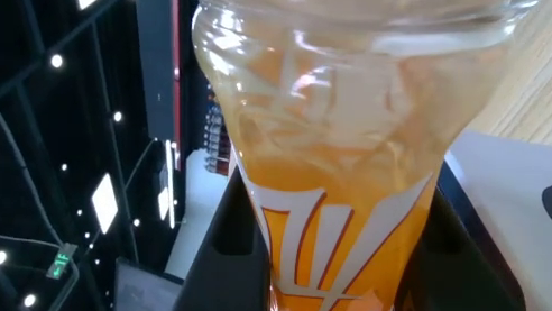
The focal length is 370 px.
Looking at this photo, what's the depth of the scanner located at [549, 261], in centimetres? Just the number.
10.7
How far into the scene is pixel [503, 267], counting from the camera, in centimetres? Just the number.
10.8
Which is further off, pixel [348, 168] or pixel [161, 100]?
pixel [161, 100]
